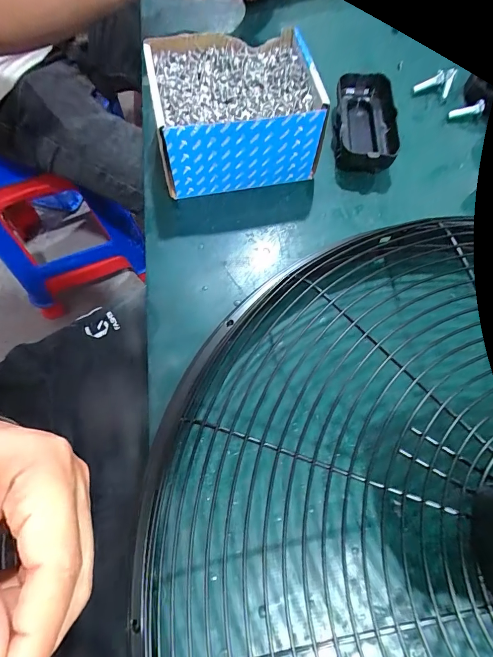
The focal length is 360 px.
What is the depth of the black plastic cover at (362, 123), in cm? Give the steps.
Edges: (370, 73), (370, 173)
Actual span ≈ 9.6 cm
Apparent span = 173 − 73 = 100 px
Depth = focal length × actual span / apparent span = 360 × 9.6 / 100 = 34.6 cm
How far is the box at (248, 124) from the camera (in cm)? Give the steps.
Edges: (152, 109), (329, 109)
Actual span ≈ 15.3 cm
Apparent span = 329 − 152 = 177 px
Depth = focal length × actual span / apparent span = 360 × 15.3 / 177 = 31.1 cm
